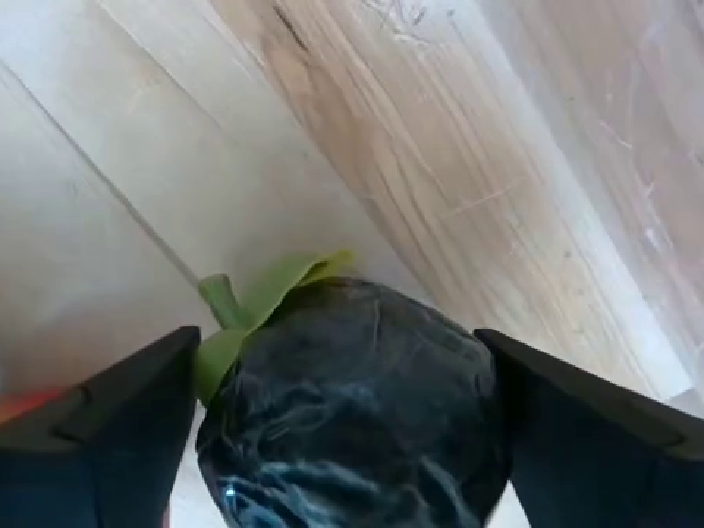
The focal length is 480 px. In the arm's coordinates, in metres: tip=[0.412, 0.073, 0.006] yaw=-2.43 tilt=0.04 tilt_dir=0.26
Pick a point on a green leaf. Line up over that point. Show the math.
Green leaf: pixel (219, 351)
Spot straight below the gripper: (340, 344)
Gap right in the picture ≈ -0.025 m
Gap up in the picture ≈ 0.007 m
Picture right, in the arm's axes = (cos(yaw), sin(yaw)) = (cos(-2.43), sin(-2.43)) = (-0.757, -0.653)
Picture up, in the arm's axes = (-sin(yaw), cos(yaw)) = (0.653, -0.757)
Move = gap right × picture right + gap up × picture up = -0.025 × (-0.757, -0.653) + 0.007 × (0.653, -0.757) = (0.023, 0.011) m
New position = tip + move = (0.412, 0.073) + (0.023, 0.011) = (0.435, 0.084) m
Length of the move = √(0.023² + 0.011²) = 0.025 m
Already lined up (within 0.02 m)? 0.025 ≥ 0.02, so no
